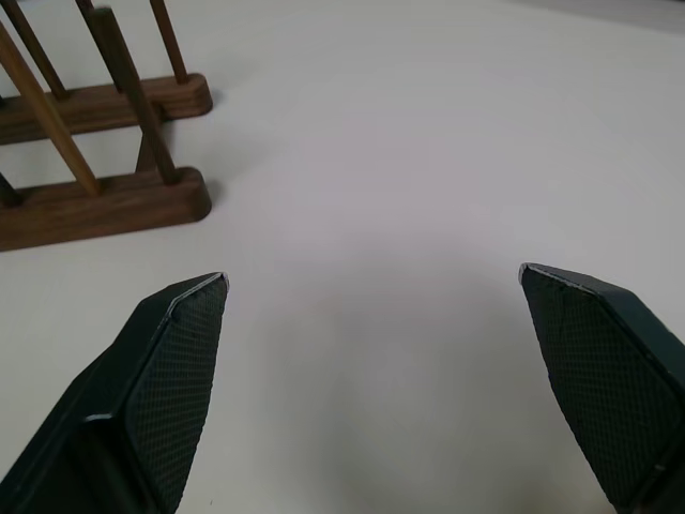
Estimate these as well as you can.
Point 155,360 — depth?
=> ~6.5 cm.
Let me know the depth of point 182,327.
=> ~7.5 cm.
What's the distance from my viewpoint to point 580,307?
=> ~7.8 cm.
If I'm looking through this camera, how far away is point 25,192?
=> ~20.9 cm.
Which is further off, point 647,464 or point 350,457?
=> Point 350,457.
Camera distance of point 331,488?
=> ~12.3 cm.
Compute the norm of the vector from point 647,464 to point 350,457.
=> ~8.5 cm.
